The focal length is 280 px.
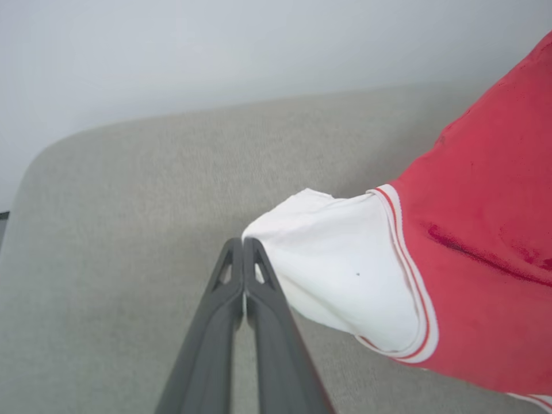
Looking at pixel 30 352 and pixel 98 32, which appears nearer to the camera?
pixel 30 352

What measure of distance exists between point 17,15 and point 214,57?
10.80 inches

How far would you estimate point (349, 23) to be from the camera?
461 mm

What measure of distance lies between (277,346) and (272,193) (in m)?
0.25

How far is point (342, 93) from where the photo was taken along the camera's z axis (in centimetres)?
39.4

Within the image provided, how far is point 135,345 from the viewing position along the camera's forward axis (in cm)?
23.6

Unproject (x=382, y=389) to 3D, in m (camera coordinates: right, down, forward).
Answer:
(0.082, 0.142, 0.229)

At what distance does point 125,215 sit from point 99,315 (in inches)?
4.13

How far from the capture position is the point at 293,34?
45.1cm

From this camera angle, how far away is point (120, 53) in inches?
15.86

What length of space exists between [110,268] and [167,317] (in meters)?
0.08

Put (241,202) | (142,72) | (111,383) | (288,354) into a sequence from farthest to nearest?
1. (142,72)
2. (241,202)
3. (111,383)
4. (288,354)

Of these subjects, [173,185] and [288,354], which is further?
[173,185]

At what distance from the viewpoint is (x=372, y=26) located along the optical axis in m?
0.47

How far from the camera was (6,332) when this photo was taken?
0.24m

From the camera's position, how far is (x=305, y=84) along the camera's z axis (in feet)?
1.76

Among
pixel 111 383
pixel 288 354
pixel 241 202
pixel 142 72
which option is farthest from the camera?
pixel 142 72

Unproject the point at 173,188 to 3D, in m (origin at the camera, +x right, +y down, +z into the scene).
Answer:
(-0.116, -0.021, 0.313)

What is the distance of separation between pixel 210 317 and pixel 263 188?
24.6cm

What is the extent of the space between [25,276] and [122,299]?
121 mm

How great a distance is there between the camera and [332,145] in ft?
1.11

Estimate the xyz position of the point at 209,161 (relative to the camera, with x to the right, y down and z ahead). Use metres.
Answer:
(-0.080, -0.054, 0.332)

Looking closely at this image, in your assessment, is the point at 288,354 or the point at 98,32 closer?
the point at 288,354
